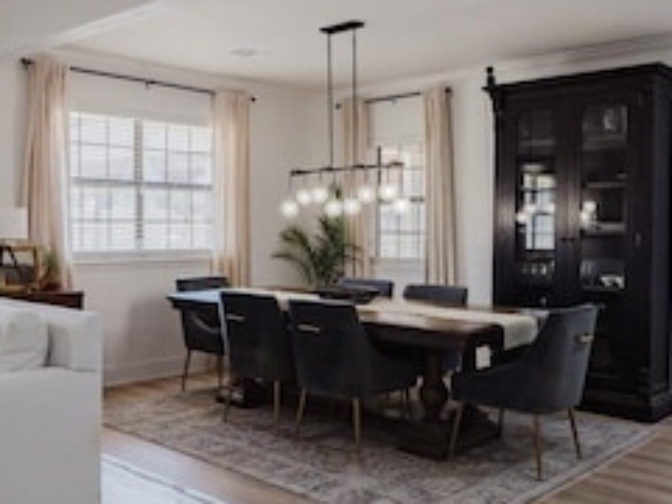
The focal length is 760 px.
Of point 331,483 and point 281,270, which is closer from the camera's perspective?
point 331,483

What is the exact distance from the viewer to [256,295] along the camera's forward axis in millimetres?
4603

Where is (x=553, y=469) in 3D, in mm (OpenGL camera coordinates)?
(1131, -1142, -4120)

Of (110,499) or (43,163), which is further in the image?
(43,163)

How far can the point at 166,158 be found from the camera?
6499 millimetres

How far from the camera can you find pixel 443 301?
5.32 metres

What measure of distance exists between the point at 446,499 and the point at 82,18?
296 centimetres

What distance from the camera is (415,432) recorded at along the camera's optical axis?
4.45 meters

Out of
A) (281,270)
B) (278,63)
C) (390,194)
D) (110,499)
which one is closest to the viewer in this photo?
(110,499)

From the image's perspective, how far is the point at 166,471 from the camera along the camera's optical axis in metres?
3.94

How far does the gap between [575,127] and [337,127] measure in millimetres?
2660

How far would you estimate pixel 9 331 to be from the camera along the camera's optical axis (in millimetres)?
2773

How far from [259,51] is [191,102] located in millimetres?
1044

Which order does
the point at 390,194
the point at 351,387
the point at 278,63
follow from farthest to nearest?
the point at 278,63 → the point at 390,194 → the point at 351,387

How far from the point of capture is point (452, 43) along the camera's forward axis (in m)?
5.62

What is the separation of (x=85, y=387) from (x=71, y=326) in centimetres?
24

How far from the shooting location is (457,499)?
362 centimetres

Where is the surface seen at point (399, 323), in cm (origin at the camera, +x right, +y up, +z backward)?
(33, -39, -422)

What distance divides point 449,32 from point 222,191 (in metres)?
2.51

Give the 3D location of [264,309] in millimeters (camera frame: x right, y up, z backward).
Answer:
(-431, -331, -4444)

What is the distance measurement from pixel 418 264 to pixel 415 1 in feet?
10.0

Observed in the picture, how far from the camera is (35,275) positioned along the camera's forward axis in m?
5.26

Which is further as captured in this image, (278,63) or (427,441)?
(278,63)
